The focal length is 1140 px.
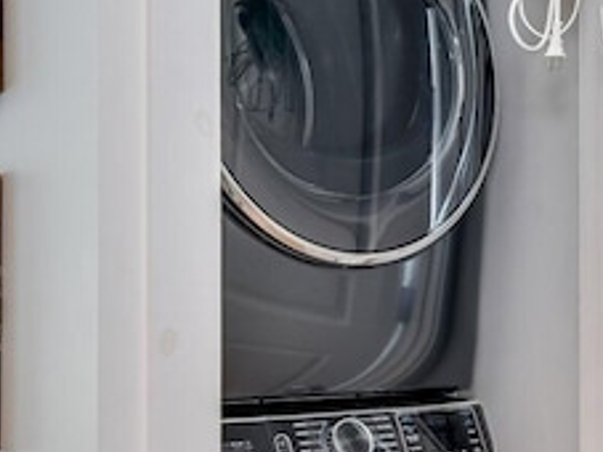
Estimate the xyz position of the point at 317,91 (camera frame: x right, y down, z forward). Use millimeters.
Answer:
(27, -204, 1771)

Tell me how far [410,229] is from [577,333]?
328 millimetres

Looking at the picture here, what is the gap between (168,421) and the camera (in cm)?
140

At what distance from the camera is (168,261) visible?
141 centimetres

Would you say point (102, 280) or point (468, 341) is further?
point (468, 341)

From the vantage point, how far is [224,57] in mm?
1691

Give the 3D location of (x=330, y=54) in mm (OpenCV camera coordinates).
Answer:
(48, -264, 1787)

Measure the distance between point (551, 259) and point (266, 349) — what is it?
0.53 m

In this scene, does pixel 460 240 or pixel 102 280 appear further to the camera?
pixel 460 240

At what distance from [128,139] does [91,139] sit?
5 cm

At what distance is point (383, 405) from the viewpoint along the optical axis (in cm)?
187

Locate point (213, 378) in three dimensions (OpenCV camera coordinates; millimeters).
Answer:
(-104, 187, 1431)

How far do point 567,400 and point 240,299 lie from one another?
59 centimetres

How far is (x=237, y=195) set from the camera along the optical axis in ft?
5.45

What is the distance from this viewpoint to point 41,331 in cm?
159

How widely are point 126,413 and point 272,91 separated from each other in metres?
0.57

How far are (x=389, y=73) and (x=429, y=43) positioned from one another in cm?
9

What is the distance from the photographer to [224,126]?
1671mm

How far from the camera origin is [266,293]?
172cm

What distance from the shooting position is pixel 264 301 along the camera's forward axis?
5.63ft

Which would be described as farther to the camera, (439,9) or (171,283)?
(439,9)
